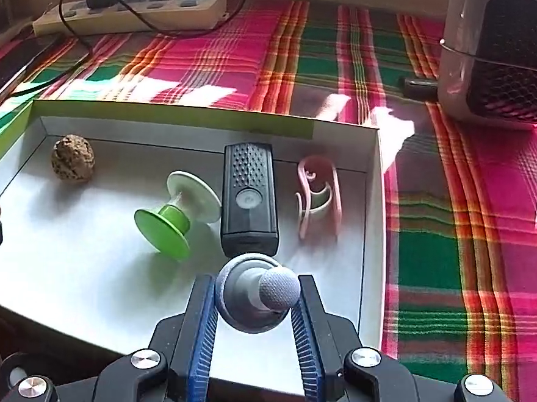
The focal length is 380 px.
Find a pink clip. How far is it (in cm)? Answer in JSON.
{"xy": [318, 195], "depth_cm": 19.7}
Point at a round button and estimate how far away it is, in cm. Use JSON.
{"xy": [247, 198], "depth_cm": 18.4}
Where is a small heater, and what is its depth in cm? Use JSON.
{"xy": [512, 19], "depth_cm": 18.7}
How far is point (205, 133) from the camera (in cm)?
22.9
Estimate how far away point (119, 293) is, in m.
0.17
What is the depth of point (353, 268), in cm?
17.9
